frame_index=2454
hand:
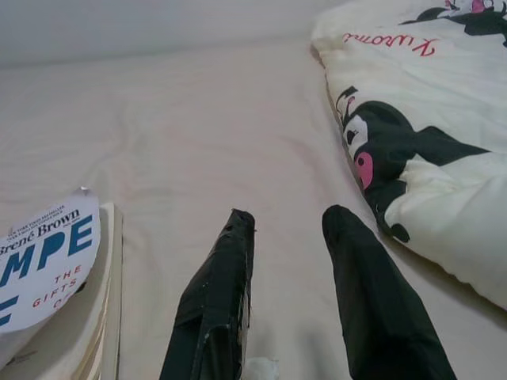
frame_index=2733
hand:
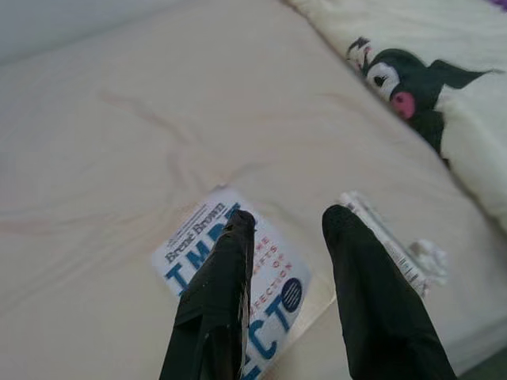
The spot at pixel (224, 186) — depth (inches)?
~18.4 inches
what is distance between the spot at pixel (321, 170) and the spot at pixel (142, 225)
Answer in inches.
~10.3 inches
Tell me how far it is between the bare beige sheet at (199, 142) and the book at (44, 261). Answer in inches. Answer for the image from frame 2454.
~9.5 inches
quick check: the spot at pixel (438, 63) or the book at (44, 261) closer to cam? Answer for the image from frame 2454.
the book at (44, 261)
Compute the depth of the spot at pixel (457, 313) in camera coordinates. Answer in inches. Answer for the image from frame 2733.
~13.2 inches
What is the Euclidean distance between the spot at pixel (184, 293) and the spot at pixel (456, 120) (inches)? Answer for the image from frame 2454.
~14.1 inches
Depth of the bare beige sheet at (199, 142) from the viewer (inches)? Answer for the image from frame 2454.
~18.3 inches
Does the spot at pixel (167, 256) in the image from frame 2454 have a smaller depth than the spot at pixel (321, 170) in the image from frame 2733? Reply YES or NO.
YES
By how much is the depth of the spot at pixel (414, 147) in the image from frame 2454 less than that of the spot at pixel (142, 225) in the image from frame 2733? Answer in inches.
5.8 inches
